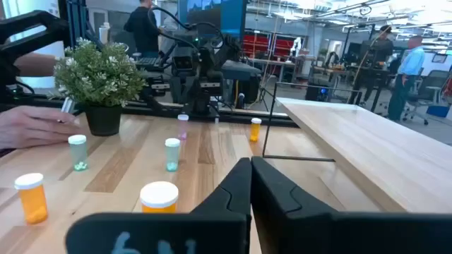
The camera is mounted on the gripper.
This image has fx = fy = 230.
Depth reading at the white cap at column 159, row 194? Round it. 27 cm
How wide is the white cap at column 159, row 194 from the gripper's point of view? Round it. 4 cm
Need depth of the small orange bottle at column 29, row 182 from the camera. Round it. 27 cm
